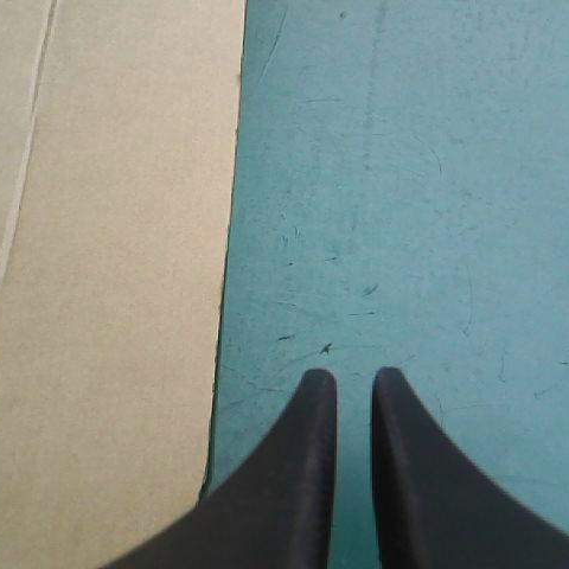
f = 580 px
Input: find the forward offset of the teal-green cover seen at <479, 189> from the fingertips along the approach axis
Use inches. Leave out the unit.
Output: 6.7
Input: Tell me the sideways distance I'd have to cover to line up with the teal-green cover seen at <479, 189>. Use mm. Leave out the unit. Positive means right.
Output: 64
